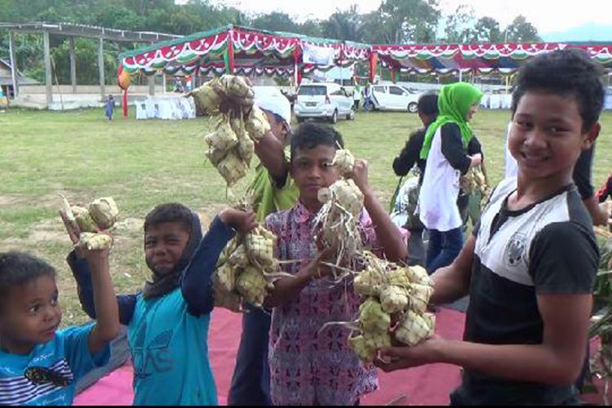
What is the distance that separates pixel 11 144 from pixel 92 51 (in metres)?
29.5

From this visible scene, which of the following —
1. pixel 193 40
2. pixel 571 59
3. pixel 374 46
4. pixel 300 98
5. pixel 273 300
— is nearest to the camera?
pixel 571 59

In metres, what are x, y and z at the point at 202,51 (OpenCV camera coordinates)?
(-2.93, -4.31, 16.56)

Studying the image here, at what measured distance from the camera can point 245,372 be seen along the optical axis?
2938 mm

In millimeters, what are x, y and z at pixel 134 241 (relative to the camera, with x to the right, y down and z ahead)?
(-1994, 431, 6781)

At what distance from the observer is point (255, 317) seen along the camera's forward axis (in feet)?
9.39

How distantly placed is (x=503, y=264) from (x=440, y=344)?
25 centimetres

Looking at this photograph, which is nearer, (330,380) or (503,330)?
(503,330)

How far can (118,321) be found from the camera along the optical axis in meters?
1.99

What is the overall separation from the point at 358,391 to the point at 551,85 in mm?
1448

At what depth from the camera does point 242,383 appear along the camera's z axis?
9.64ft

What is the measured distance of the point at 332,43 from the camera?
23391 mm

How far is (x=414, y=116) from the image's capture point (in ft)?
84.2

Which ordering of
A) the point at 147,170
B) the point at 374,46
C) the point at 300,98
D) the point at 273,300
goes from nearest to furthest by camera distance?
the point at 273,300, the point at 147,170, the point at 300,98, the point at 374,46

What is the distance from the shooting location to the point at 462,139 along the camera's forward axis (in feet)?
15.3

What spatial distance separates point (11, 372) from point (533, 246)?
1623mm

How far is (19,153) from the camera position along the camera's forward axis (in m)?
13.4

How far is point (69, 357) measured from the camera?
6.67 ft

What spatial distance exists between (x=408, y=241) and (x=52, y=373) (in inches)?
172

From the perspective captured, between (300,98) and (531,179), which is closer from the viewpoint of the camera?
(531,179)

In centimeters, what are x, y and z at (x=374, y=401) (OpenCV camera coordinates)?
(41, 117, 345)

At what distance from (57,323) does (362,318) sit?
41.3 inches
